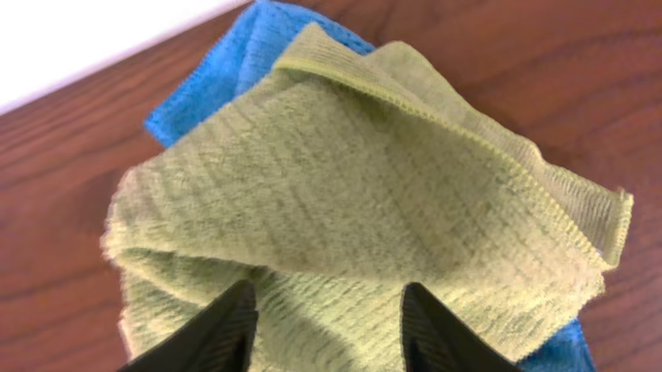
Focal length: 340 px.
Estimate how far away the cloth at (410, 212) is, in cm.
13.4
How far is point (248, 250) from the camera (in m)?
0.116
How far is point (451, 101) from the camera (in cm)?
16.0
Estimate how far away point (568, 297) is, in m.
0.145
